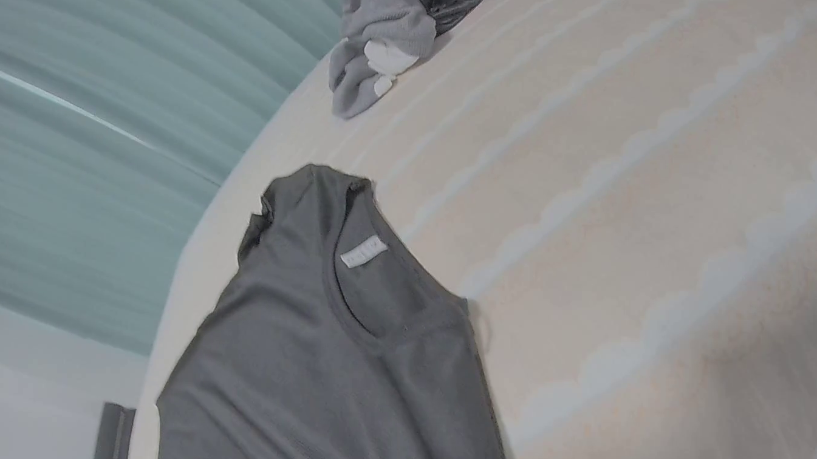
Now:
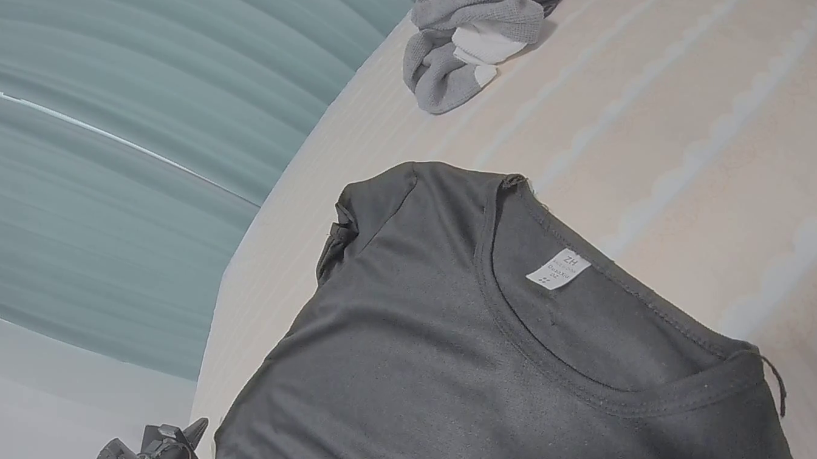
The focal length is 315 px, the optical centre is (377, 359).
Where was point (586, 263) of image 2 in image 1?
[383, 245]
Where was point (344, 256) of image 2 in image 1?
[259, 241]
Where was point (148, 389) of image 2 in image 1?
[107, 366]
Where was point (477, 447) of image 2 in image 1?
[302, 383]
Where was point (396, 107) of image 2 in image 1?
[326, 107]
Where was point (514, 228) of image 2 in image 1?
[355, 220]
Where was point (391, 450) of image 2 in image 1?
[260, 391]
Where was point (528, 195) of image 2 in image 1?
[369, 194]
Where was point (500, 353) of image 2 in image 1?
[324, 315]
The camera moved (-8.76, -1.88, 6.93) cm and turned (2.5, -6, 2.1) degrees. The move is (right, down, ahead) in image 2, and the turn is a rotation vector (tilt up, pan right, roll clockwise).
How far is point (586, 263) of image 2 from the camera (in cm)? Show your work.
Same point in image 1: (383, 245)
Lens distortion: too large to triangulate
Depth by eye ≈ 14.7 cm
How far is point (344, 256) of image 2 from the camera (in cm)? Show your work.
Same point in image 1: (259, 241)
Lens distortion: too large to triangulate
Depth by eye ≈ 36.4 cm
